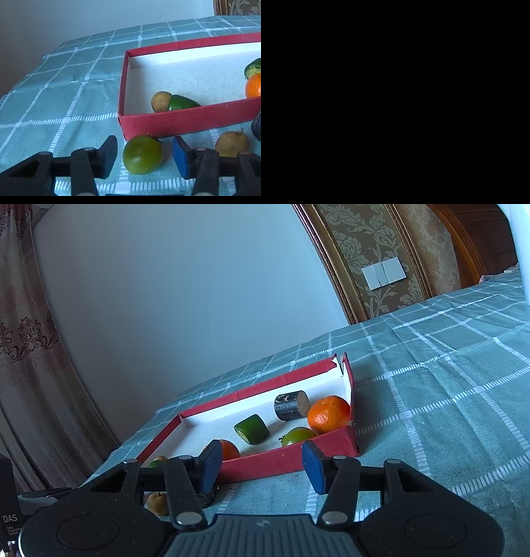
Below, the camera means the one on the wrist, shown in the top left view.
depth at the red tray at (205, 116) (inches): 7
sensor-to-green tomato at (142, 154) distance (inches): 6
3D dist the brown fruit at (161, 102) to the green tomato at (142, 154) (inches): 3
